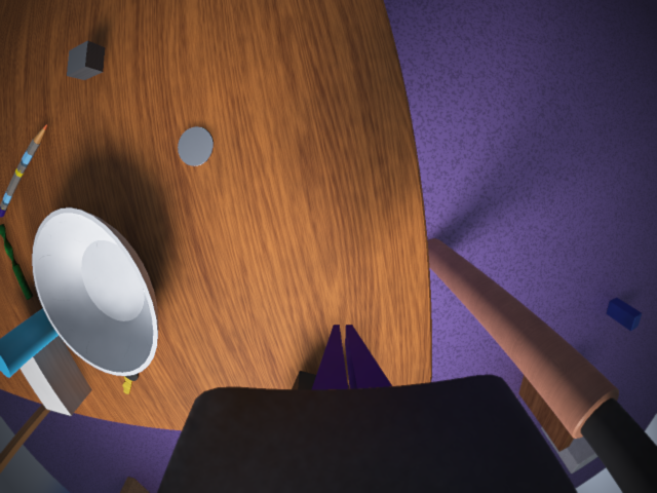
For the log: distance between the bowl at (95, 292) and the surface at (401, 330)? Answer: 22.9 centimetres
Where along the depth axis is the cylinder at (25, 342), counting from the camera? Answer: 12.3 centimetres
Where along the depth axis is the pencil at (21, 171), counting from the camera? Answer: 13.8 centimetres
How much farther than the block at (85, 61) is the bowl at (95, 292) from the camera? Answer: 6.0 centimetres
